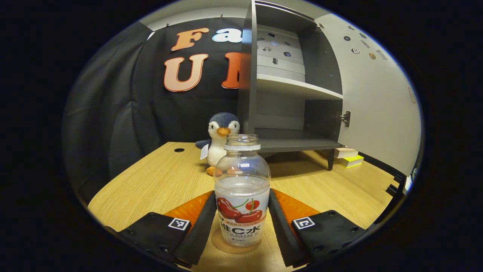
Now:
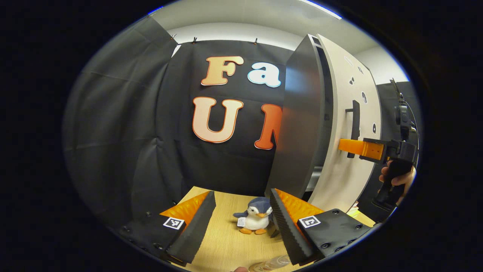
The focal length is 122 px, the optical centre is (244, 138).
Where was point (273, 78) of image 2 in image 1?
[236, 36]
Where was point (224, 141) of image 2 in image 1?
[193, 87]
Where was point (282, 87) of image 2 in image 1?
[242, 41]
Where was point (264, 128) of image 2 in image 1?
[229, 70]
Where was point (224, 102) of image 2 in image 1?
[191, 57]
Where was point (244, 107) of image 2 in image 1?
[209, 57]
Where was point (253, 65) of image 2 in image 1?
[218, 31]
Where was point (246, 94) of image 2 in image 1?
[211, 49]
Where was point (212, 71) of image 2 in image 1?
[181, 40]
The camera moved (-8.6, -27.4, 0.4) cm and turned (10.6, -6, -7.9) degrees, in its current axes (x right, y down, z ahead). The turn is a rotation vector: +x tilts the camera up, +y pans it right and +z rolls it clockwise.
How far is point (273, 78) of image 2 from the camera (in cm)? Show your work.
In image 1: (236, 36)
Lens distortion: too large to triangulate
Estimated depth ≈ 73.8 cm
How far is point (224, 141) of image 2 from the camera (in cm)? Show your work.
In image 1: (193, 87)
Lens distortion: too large to triangulate
Estimated depth ≈ 73.4 cm
